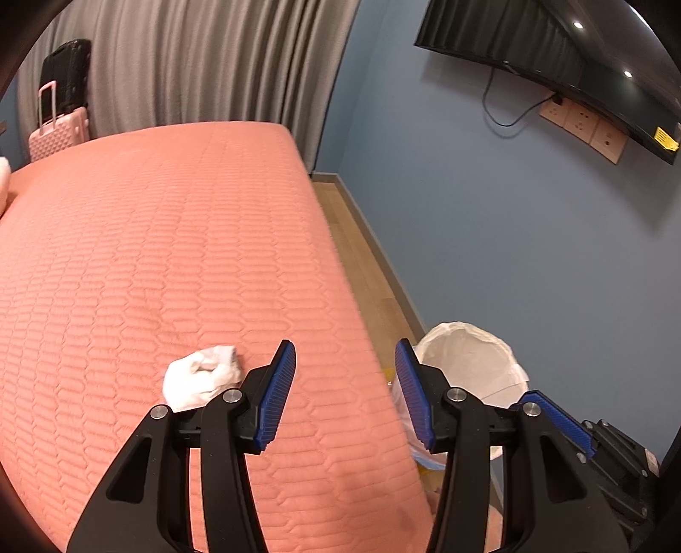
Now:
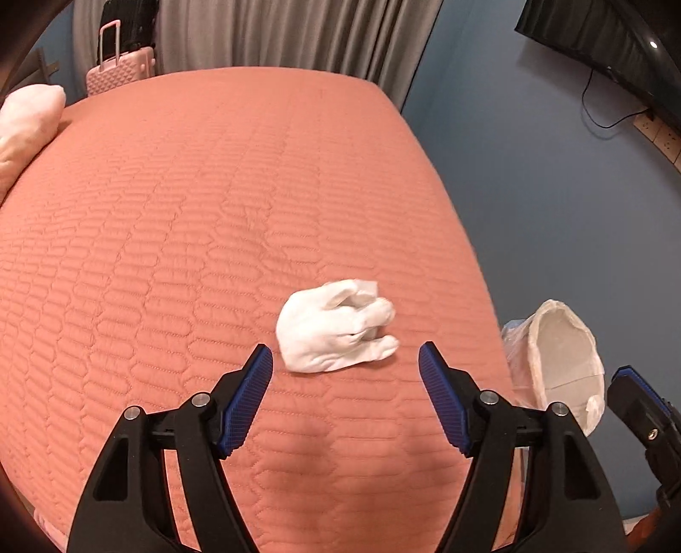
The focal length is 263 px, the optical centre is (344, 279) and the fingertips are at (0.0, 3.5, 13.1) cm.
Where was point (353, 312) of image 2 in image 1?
[208, 375]
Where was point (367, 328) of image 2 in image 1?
[218, 386]
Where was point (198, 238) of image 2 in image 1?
[114, 321]
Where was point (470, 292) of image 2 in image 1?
[340, 335]
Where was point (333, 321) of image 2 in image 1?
[197, 382]
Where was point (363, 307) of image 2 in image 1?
[213, 371]
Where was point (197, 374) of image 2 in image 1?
[124, 424]
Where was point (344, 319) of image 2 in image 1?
[201, 380]
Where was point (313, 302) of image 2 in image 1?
[183, 369]
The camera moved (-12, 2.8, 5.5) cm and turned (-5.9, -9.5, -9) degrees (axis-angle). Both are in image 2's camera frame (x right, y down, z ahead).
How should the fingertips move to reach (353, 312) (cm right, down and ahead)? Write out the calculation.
In image 1: (208, 375)
Lens distortion: too large to triangulate
Estimated depth ≈ 20.3 cm
Right of the camera = (x - centre x) * depth / focal length = (353 - 344) * 20.3 / 263 = 0.7 cm
Down from the camera = (y - centre y) * depth / focal length = (312 - 279) * 20.3 / 263 = 2.5 cm
Offset = (right, down, depth) - fingertips = (0.7, 2.5, 20.3) - (0.0, 3.5, 13.1) = (0.7, -1.0, 7.2) cm
Between the fingers? no
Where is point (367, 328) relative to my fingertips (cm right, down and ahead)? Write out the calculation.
In image 1: (218, 386)
Lens distortion: too large to triangulate
Estimated depth ≈ 20.5 cm
Right of the camera = (x - centre x) * depth / focal length = (367 - 344) * 20.5 / 263 = 1.8 cm
Down from the camera = (y - centre y) * depth / focal length = (328 - 279) * 20.5 / 263 = 3.8 cm
Offset = (right, down, depth) - fingertips = (1.8, 3.8, 20.5) - (0.0, 3.5, 13.1) = (1.8, 0.3, 7.4) cm
Between the fingers? no
